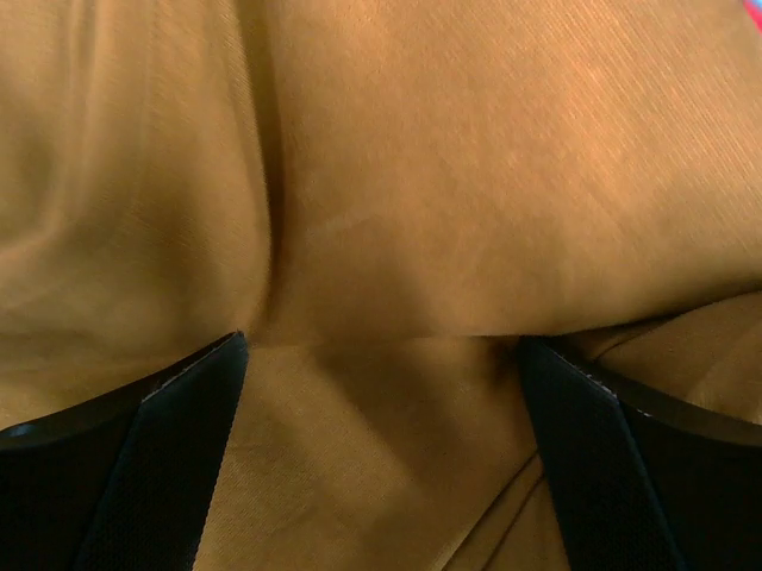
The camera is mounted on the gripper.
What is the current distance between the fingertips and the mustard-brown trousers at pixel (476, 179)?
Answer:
6.3 cm
